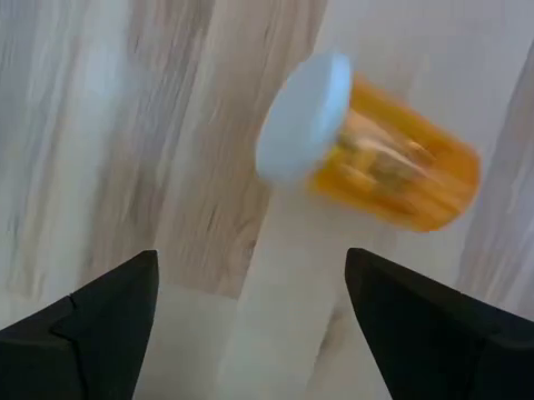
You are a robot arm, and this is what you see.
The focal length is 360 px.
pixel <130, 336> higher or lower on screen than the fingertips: Lower
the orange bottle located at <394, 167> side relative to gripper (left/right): Right
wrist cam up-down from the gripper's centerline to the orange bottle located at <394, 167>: 2.5 cm up
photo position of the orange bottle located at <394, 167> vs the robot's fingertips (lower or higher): Higher
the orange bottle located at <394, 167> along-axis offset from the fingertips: 2.3 cm
